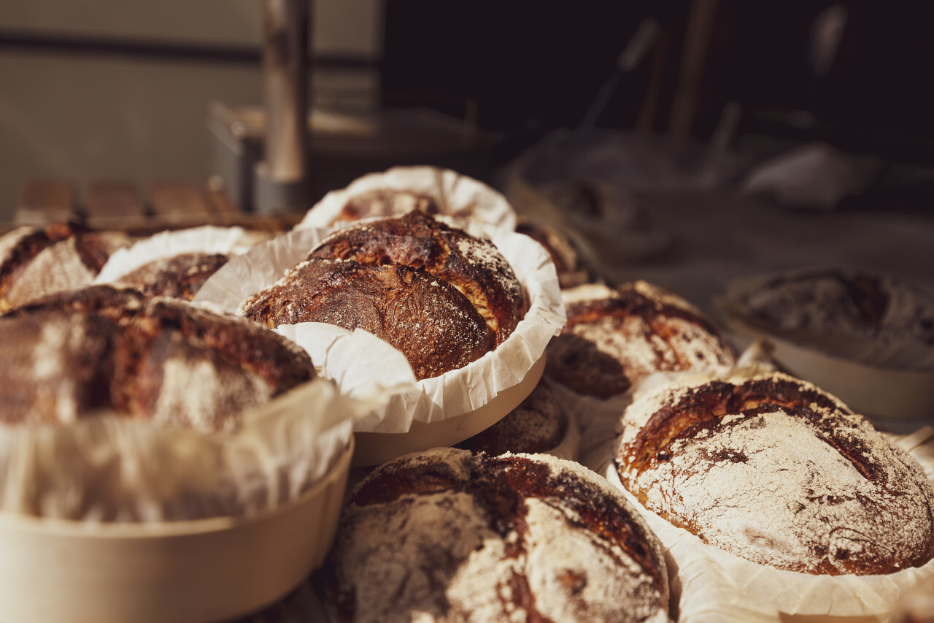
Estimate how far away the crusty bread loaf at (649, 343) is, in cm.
97.6
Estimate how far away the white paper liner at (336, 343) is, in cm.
77.2
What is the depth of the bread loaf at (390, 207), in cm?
102.8
